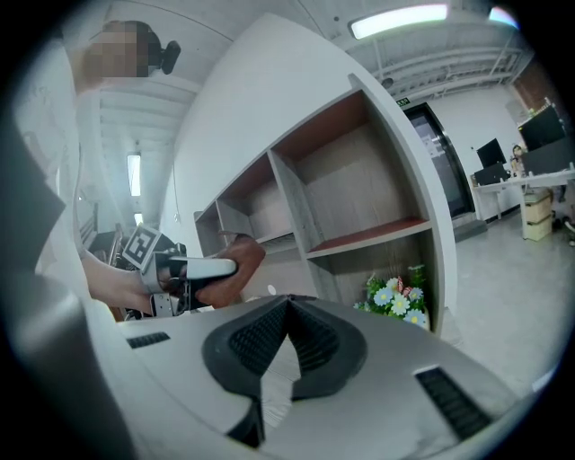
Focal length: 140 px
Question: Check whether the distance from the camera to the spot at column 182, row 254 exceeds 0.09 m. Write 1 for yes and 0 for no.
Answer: 1

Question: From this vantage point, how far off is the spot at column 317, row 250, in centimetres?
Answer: About 30.1 cm.

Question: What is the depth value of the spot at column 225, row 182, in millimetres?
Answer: That's 689 mm.

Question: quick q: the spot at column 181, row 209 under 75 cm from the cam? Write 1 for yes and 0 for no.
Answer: 0

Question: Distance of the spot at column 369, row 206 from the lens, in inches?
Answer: I'd estimate 12.8 in.

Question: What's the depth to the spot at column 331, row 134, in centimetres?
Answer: 31.5 cm.

